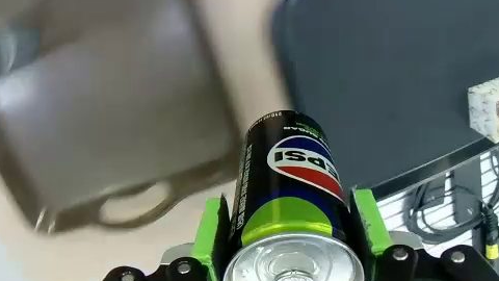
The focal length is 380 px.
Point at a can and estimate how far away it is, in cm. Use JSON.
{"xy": [294, 272], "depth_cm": 11.1}
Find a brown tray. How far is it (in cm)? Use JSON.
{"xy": [119, 110], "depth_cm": 36.1}
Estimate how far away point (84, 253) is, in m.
0.406
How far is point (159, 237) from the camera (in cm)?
40.9
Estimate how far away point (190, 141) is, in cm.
37.8
